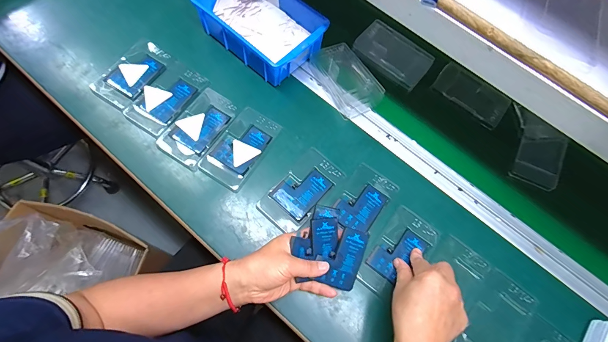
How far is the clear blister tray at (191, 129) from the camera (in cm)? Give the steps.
Opposite edges: (220, 94), (173, 158)
Physical size ≈ 12.5 cm
Size in the image = sqrt((220 - 173)^2 + (158 - 94)^2) = 79 px
Focal length ≈ 310 px
Depth = focal length * physical size / size in the image = 310 * 12.5 / 79 = 49.1 cm
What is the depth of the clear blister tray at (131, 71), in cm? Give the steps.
Opposite edges: (102, 99), (158, 46)
Physical size ≈ 12.7 cm
Size in the image = sqrt((158 - 102)^2 + (99 - 46)^2) = 77 px
Depth = focal length * physical size / size in the image = 310 * 12.7 / 77 = 51.1 cm
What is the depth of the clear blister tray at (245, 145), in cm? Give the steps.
Opposite edges: (262, 115), (216, 180)
Physical size ≈ 12.4 cm
Size in the image = sqrt((262 - 216)^2 + (180 - 115)^2) = 80 px
Depth = focal length * physical size / size in the image = 310 * 12.4 / 80 = 48.0 cm
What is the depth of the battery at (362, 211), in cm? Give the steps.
Opposite edges: (372, 186), (345, 227)
Physical size ≈ 7.3 cm
Size in the image = sqrt((372 - 345)^2 + (227 - 186)^2) = 49 px
Depth = focal length * physical size / size in the image = 310 * 7.3 / 49 = 46.2 cm
